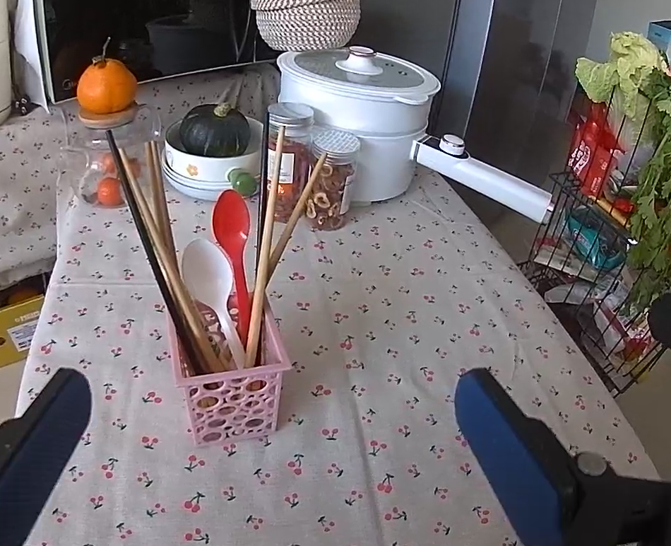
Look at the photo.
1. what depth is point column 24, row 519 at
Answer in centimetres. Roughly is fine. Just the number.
6
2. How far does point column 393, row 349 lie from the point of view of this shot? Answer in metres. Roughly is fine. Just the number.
0.43
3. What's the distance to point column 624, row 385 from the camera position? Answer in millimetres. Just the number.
552
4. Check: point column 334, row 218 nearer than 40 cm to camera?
No
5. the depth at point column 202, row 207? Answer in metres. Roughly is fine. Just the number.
0.56
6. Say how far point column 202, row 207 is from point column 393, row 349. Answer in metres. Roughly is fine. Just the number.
0.31
